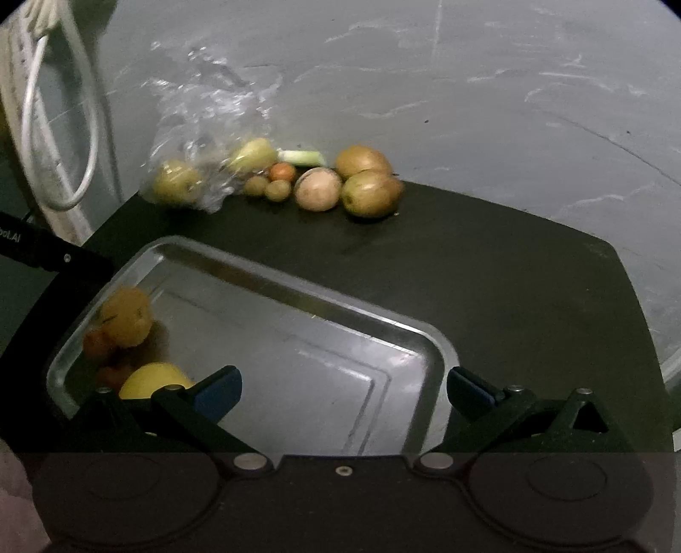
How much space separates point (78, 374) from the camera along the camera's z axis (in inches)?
7.92

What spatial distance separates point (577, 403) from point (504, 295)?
234 mm

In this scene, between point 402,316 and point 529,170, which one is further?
point 529,170

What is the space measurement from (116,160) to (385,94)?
525 millimetres

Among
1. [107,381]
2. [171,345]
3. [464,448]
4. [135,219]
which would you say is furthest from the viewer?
[135,219]

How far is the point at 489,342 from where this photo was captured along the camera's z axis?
25.6cm

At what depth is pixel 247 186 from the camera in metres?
0.353

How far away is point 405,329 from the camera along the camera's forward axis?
0.245 meters

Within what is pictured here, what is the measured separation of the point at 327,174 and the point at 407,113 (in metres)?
0.129

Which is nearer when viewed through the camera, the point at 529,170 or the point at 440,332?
the point at 440,332

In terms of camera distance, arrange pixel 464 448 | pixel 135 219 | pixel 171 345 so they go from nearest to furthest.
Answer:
pixel 464 448 < pixel 171 345 < pixel 135 219

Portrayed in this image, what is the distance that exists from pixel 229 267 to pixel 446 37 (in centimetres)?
33.7

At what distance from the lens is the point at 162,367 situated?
0.559 feet

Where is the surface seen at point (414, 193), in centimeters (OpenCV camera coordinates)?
(8.6, -12.6, 38.0)

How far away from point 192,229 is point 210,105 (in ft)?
0.470

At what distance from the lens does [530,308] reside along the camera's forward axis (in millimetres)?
279

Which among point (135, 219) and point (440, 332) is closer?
point (440, 332)

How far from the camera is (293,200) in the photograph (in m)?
0.358

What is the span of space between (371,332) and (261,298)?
97 millimetres

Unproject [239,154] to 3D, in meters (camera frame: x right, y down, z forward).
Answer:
(-0.122, -0.163, 0.334)

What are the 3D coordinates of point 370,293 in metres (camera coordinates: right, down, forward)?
(0.022, -0.002, 0.282)

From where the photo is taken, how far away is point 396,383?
0.755 ft

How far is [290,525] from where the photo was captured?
0.039 metres
